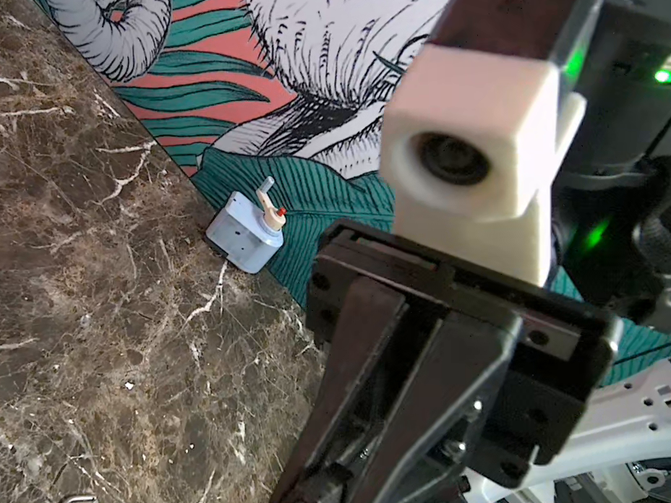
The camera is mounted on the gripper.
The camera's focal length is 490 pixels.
Question: Is it pixel (108, 4) or pixel (533, 226) that's closer to the camera?
Answer: pixel (533, 226)

Question: Pixel (604, 329) vs pixel (327, 206): is the first one farther from the camera? True or false?
Answer: false

Question: What's the depth to pixel (26, 265)?
Answer: ~38.7 centimeters

Question: How far does pixel (203, 344) sit from pixel (246, 275)?
Answer: ~15.3 centimeters

Question: From where this photo was taken, how far away is pixel (246, 275)?
Answer: ~64.9 centimeters

Question: What's the range from the camera to pixel (203, 344)?
Answer: ~51.2 centimeters

Question: Pixel (327, 206) is how far from pixel (533, 226)?
Answer: ~59.2 centimeters

Question: I need the actual distance from pixel (26, 265) to pixel (108, 4), not the on-screen one.
Answer: ~44.9 centimeters

